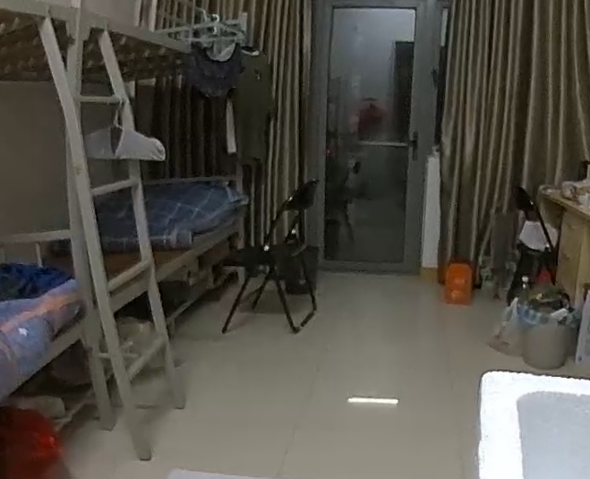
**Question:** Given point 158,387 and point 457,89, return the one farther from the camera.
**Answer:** point 457,89

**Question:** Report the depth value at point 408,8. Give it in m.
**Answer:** 3.6

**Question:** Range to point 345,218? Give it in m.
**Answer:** 3.9

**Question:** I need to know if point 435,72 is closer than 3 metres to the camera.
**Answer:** No

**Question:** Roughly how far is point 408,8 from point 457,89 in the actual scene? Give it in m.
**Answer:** 0.7

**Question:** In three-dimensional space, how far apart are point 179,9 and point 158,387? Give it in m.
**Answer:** 2.6

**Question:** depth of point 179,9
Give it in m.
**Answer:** 3.6

